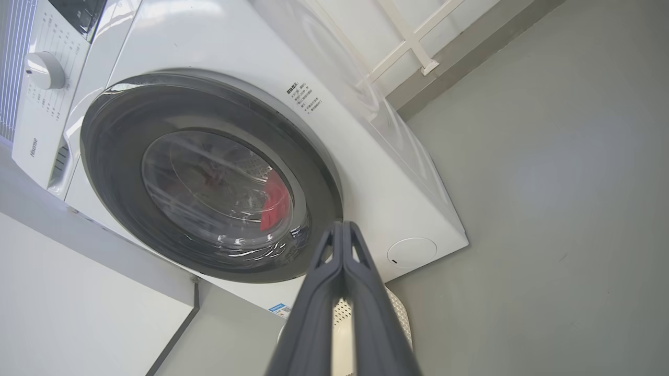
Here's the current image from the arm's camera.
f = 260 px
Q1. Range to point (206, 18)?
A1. About 30.8 centimetres.

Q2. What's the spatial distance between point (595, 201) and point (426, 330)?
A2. About 37.7 centimetres.

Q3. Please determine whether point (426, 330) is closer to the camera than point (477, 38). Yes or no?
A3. Yes.

